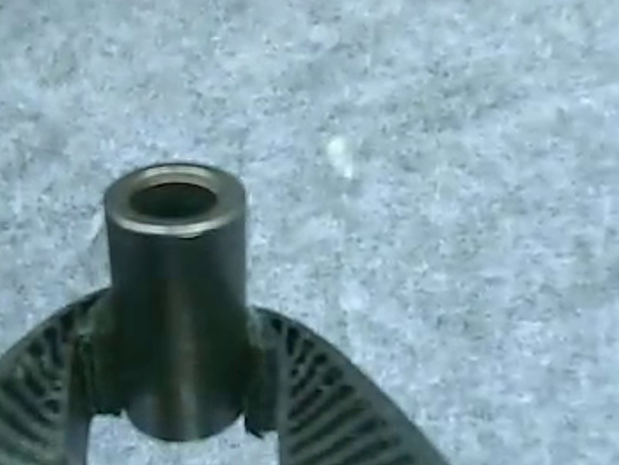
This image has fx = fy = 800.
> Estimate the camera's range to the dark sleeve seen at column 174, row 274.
10.2 cm
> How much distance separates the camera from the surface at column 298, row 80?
17.6 cm
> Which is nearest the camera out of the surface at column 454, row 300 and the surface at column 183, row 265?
The surface at column 183, row 265
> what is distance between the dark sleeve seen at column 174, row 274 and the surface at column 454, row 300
8.2 cm
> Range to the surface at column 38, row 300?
17.2 cm
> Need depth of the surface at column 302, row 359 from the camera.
11.4 cm
